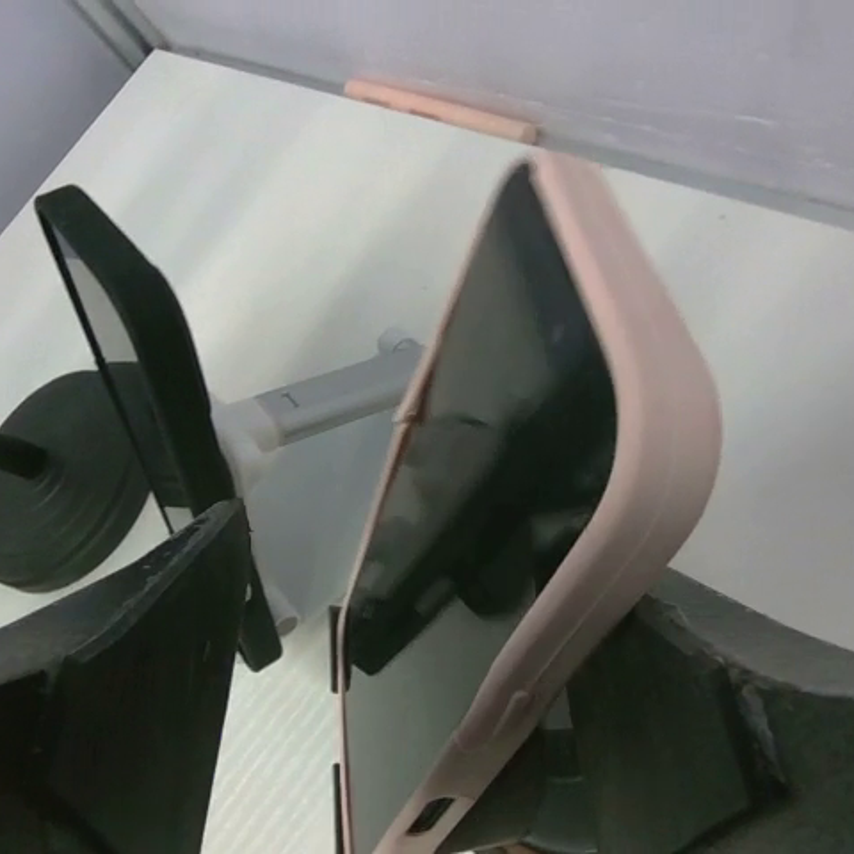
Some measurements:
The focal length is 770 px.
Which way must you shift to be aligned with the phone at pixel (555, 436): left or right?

From what I can see, right.

